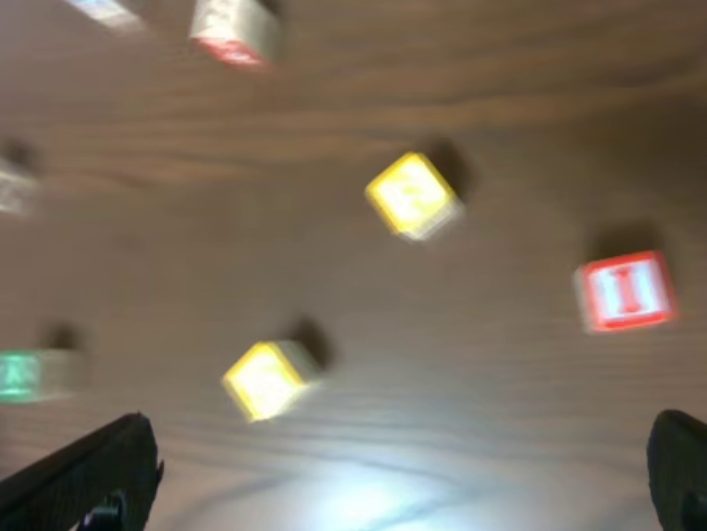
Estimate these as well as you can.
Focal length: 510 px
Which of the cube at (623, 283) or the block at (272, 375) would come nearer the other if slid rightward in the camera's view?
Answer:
the block
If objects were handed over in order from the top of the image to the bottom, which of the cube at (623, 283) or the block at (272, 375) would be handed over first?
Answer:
the cube
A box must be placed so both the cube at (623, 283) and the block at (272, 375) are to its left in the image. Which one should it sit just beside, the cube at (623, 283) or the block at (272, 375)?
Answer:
the cube
